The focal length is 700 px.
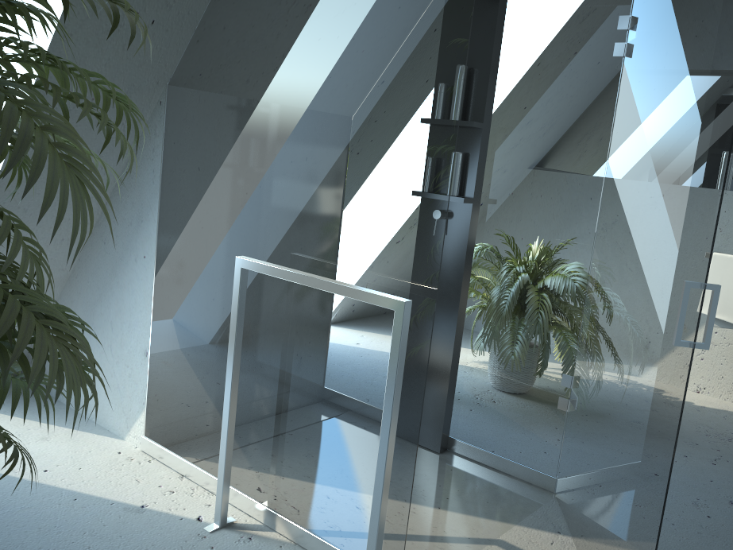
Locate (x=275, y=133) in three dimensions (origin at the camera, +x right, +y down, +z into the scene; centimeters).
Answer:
(-28, -43, 214)

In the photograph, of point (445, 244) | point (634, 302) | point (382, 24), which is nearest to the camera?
point (382, 24)

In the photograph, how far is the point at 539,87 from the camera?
265cm

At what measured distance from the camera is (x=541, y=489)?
2737 millimetres

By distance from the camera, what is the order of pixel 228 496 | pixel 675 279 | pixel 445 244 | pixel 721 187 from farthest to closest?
pixel 445 244 → pixel 228 496 → pixel 675 279 → pixel 721 187

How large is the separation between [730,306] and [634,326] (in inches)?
91.5

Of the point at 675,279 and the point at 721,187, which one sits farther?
the point at 675,279

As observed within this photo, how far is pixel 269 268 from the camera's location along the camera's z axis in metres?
2.00

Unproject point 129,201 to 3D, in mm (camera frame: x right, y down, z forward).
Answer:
(-891, -277, 2652)

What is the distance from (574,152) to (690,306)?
1.09 m

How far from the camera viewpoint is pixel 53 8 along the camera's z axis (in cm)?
207

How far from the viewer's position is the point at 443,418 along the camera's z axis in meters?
2.95

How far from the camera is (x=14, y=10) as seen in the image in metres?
1.17

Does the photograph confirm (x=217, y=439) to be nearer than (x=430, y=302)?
No

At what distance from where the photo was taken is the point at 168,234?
251 centimetres

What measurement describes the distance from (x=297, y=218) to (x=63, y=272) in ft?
4.42

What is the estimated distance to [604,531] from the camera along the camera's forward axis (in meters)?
2.06

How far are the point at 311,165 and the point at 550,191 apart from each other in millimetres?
1045

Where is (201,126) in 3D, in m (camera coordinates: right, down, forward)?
(-0.55, -0.50, 2.36)

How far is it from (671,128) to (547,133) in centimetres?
78

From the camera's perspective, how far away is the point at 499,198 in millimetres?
2789

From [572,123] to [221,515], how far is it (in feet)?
5.97

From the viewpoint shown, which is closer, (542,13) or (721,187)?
(721,187)
